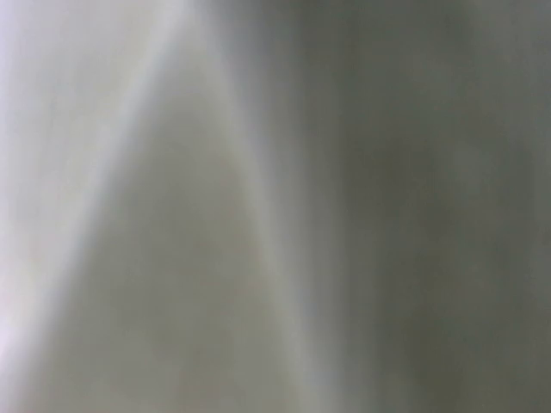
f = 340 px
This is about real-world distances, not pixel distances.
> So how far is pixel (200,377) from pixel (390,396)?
1.4 cm
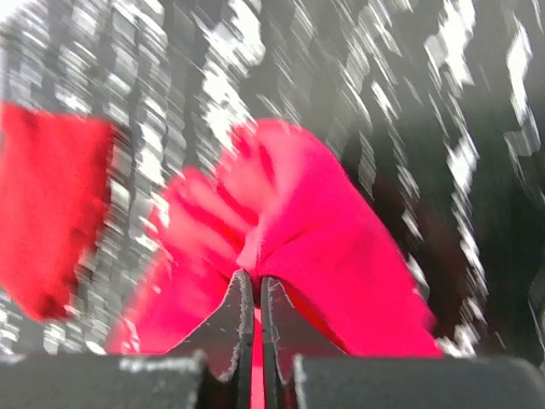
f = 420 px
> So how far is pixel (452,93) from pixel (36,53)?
62.1 cm
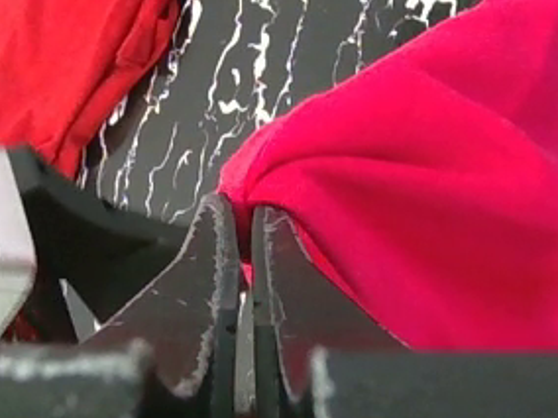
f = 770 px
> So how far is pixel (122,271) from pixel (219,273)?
16.9 cm
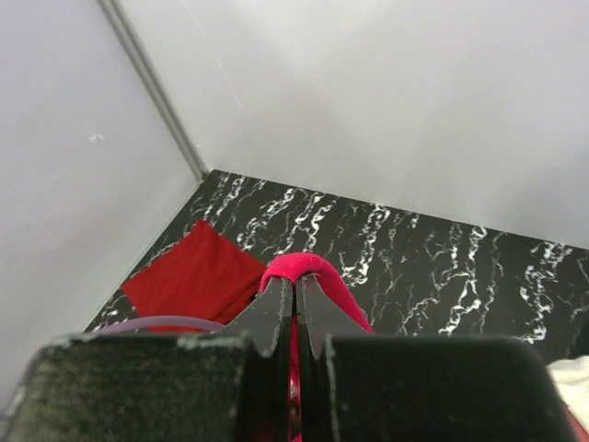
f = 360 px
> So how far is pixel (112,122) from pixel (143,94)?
10.4 cm
